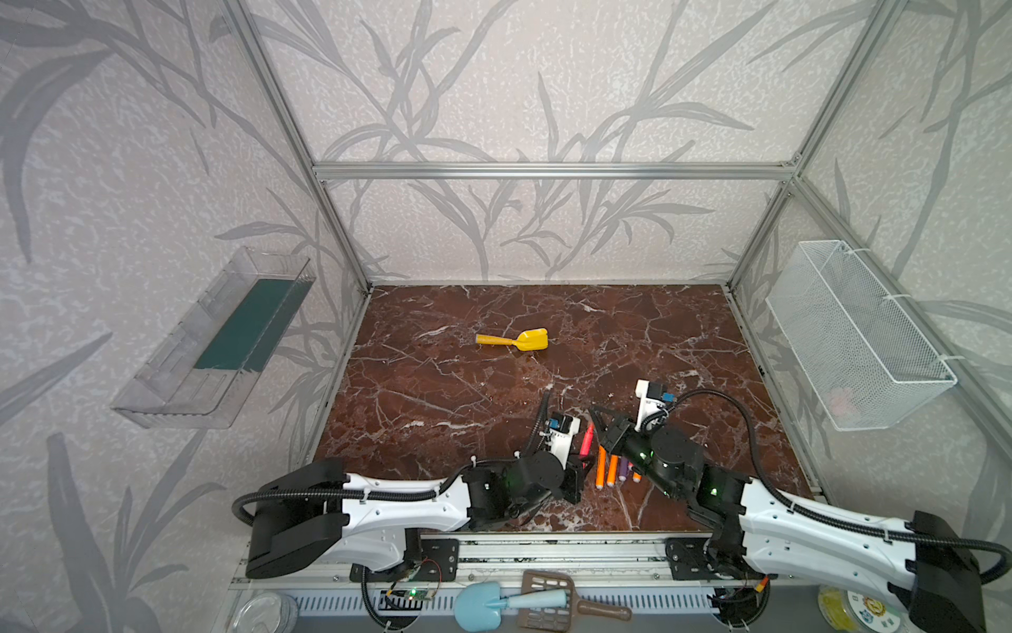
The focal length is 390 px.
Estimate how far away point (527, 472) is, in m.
0.560
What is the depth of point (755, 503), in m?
0.543
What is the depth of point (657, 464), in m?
0.580
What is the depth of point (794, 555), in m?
0.578
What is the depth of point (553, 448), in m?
0.665
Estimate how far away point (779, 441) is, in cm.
91.2
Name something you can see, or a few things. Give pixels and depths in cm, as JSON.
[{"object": "aluminium front rail", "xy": [694, 559], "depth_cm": 74.2}, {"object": "yellow toy shovel", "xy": [532, 339], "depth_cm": 109.9}]
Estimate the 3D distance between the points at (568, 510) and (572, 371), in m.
0.347
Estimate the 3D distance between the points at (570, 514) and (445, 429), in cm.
34.4
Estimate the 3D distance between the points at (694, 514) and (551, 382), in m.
0.499
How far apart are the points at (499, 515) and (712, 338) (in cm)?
80.8
